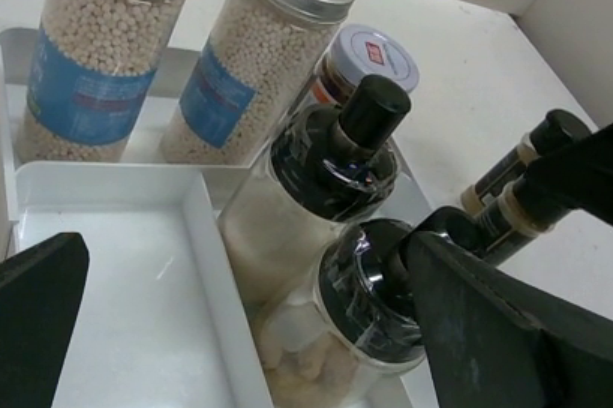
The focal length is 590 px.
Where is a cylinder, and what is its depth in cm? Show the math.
Location: (117, 23)
Opposite edges: (41, 19), (166, 45)
Size in pixels = √((166 − 41)² + (45 − 19)²) = 128 px
Physical size ≈ 5.6 cm
Depth = focal length × physical size ÷ size in pixels = 590 × 5.6 ÷ 128 = 25.8 cm
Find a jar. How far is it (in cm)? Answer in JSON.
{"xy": [361, 60], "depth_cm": 36.4}
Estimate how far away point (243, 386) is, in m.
0.288
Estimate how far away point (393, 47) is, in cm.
39.3
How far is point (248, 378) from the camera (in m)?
0.285
